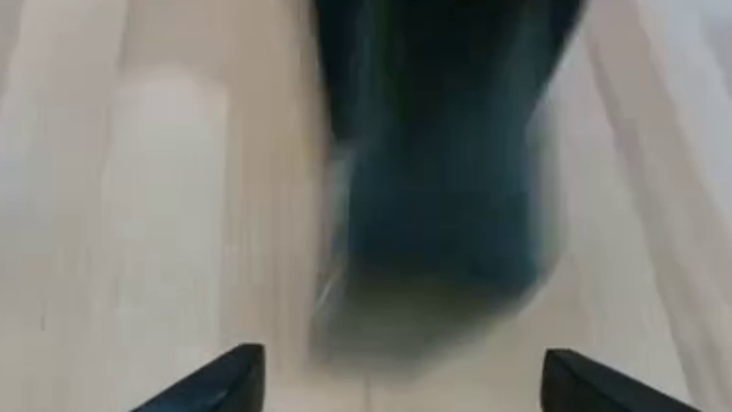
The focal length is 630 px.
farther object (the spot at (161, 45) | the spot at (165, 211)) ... the spot at (161, 45)
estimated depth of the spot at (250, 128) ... 245 mm
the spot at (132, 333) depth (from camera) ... 201 mm
